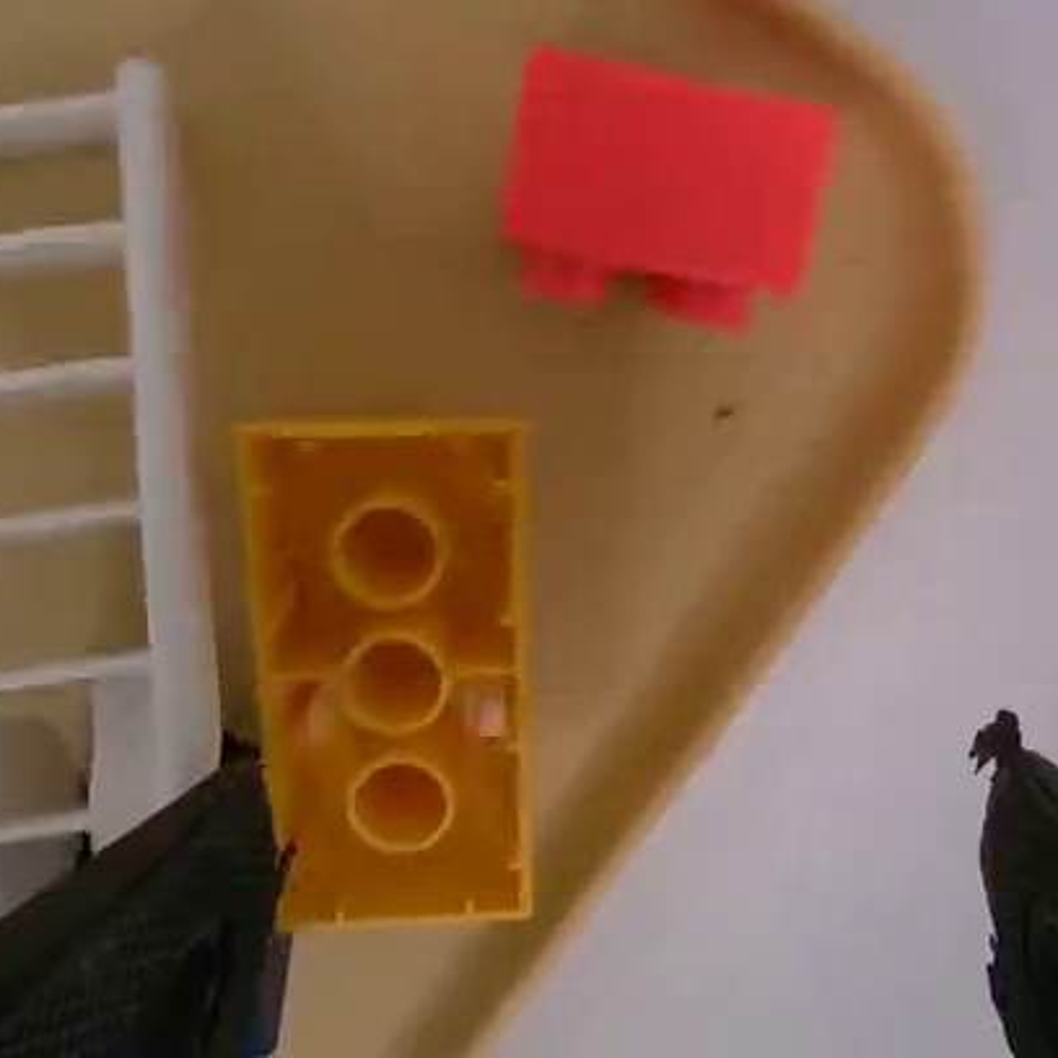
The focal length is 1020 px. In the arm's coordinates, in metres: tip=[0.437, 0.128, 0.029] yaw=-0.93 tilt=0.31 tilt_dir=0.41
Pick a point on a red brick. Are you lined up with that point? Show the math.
Red brick: pixel (672, 175)
Spot straight below the gripper: (602, 630)
Gap right in the image ≈ 0.006 m
Gap up in the image ≈ 0.060 m
Image right, in the arm's axes = (cos(yaw), sin(yaw)) = (cos(-0.93), sin(-0.93)) = (0.598, -0.802)
Image up, in the arm's axes = (-sin(yaw), cos(yaw)) = (0.802, 0.598)
Move = gap right × image right + gap up × image up = 0.006 × (0.598, -0.802) + 0.060 × (0.802, 0.598) = (0.052, 0.031) m
New position = tip + move = (0.437, 0.128) + (0.052, 0.031) = (0.489, 0.159) m
Distance to move = √(0.052² + 0.031²) = 0.061 m
Lined up (within 0.02 m)? 0.061 ≥ 0.02, so no
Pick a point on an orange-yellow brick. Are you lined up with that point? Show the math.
Orange-yellow brick: pixel (395, 670)
Spot straight below the gripper: (602, 630)
Gap right in the image ≈ -0.027 m
Gap up in the image ≈ 0.003 m
Image right, in the arm's axes = (cos(yaw), sin(yaw)) = (cos(-0.93), sin(-0.93)) = (0.598, -0.802)
Image up, in the arm's axes = (-sin(yaw), cos(yaw)) = (0.802, 0.598)
Move = gap right × image right + gap up × image up = -0.027 × (0.598, -0.802) + 0.003 × (0.802, 0.598) = (-0.014, 0.023) m
New position = tip + move = (0.437, 0.128) + (-0.014, 0.023) = (0.423, 0.151) m
Distance to move = √((-0.014)² + 0.023²) = 0.027 m
Lined up (within 0.02 m)? 0.027 ≥ 0.02, so no
